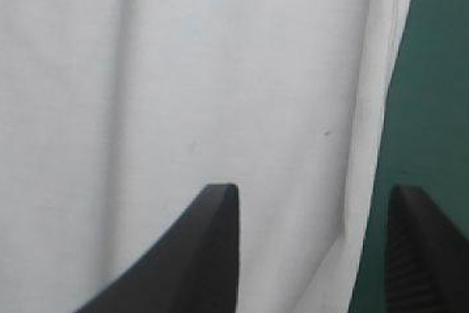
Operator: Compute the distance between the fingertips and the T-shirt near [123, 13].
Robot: 17.9 cm
